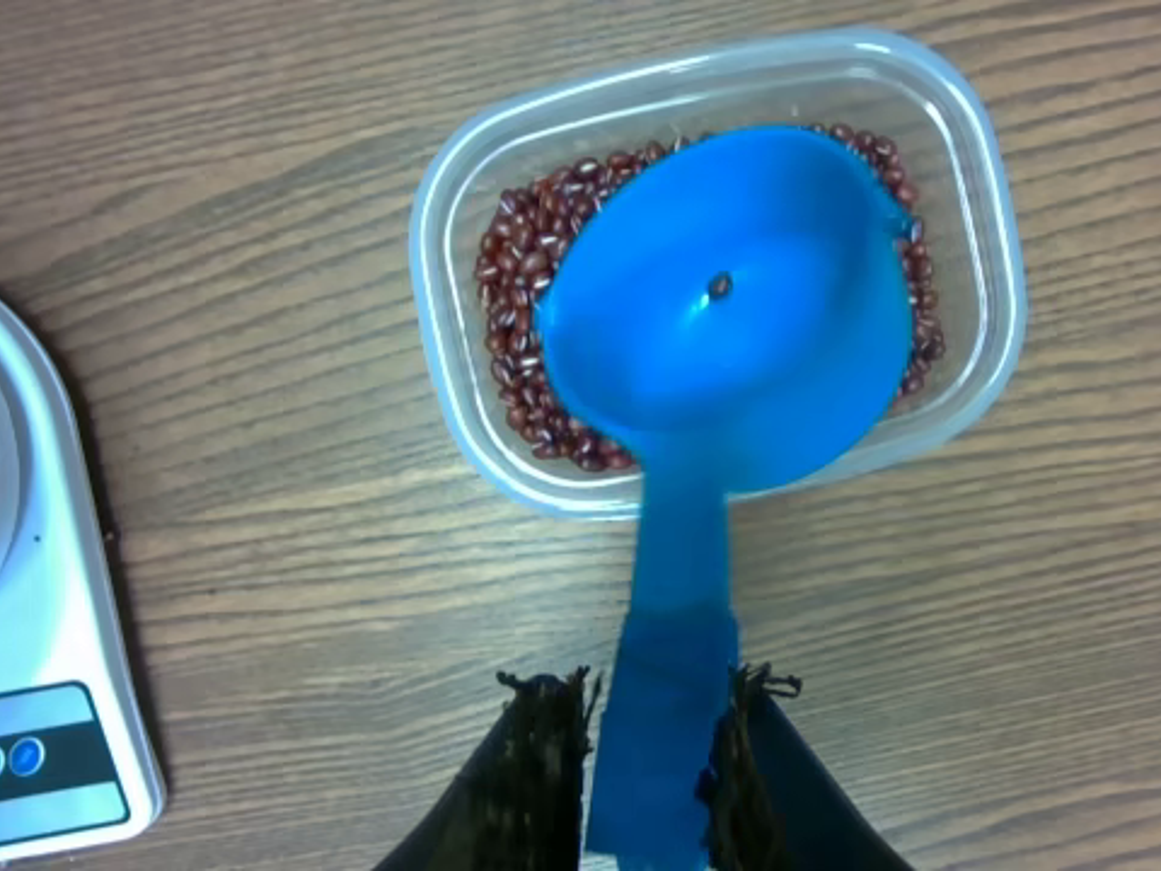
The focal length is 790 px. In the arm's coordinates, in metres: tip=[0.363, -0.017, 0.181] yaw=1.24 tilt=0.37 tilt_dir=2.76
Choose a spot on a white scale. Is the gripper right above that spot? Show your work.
White scale: pixel (27, 770)
Where the gripper would land: (655, 498)
Offset right in the image ≈ -0.217 m
Offset up in the image ≈ -0.095 m
Image right, in the arm's axes = (cos(yaw), sin(yaw)) = (cos(1.24), sin(1.24)) = (0.325, 0.946)
Image up, in the arm's axes = (-sin(yaw), cos(yaw)) = (-0.946, 0.325)
Move = offset right × image right + offset up × image up = -0.217 × (0.325, 0.946) + (-0.095) × (-0.946, 0.325) = (0.019, -0.236) m
Goal = tip + move = (0.363, -0.017) + (0.019, -0.236) = (0.382, -0.253) m
Length of the move = √(0.019² + (-0.236)²) = 0.237 m
Lined up (within 0.02 m)? 0.237 ≥ 0.02, so no
